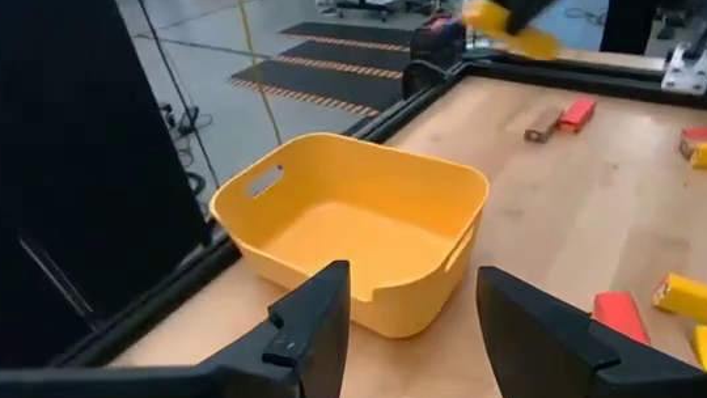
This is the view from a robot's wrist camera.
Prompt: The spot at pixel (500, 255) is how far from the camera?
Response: 36.6 cm

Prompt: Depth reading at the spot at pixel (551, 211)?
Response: 40.4 cm

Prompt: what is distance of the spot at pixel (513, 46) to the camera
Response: 29.6 cm

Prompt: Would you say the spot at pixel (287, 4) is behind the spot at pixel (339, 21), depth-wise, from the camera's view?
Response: Yes

